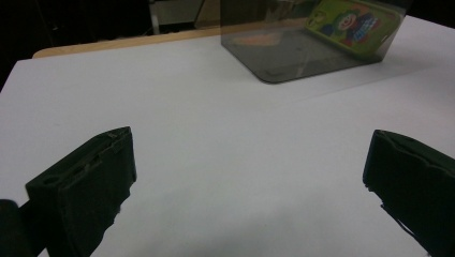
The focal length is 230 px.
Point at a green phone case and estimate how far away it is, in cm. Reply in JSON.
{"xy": [354, 24], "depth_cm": 29.0}
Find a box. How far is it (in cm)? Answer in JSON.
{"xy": [294, 40], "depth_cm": 26.9}
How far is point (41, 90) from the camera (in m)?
0.279
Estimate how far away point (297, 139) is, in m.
0.225
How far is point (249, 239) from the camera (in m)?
0.152
